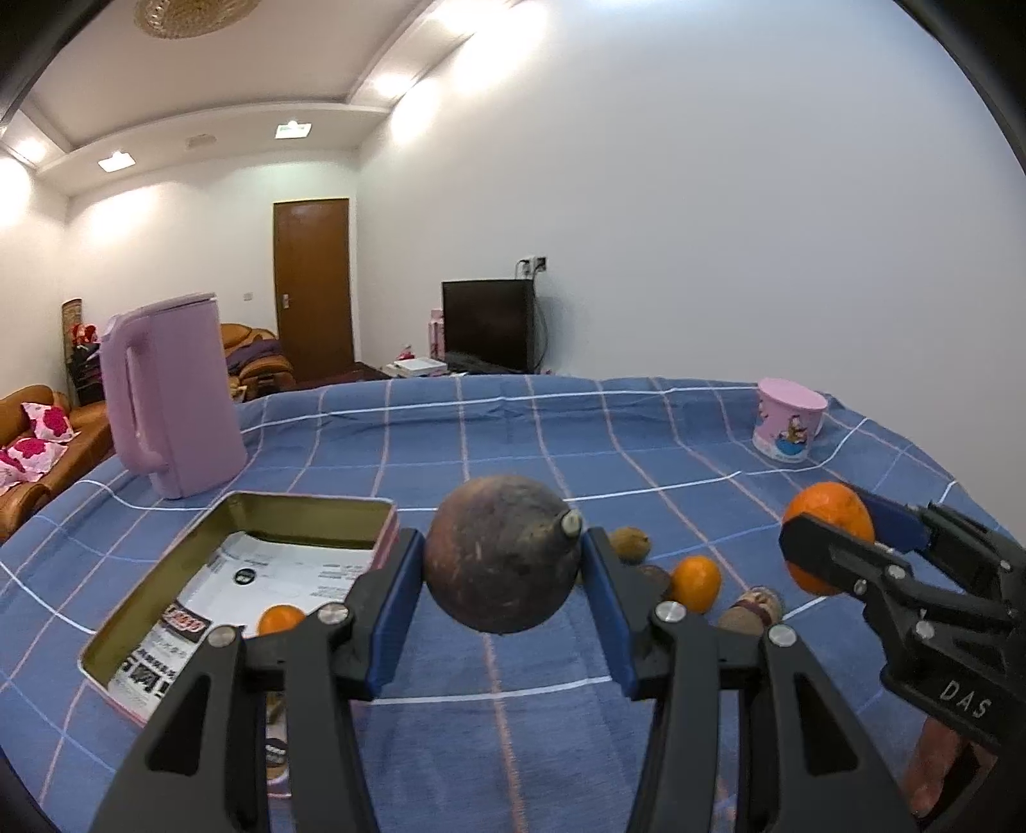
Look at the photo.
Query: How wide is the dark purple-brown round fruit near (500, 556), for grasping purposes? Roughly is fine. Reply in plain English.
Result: Best guess: 4 centimeters.
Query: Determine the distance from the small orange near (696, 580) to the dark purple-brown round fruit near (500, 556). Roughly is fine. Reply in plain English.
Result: About 17 centimeters apart.
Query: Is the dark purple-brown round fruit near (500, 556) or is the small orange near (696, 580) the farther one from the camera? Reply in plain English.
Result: The small orange.
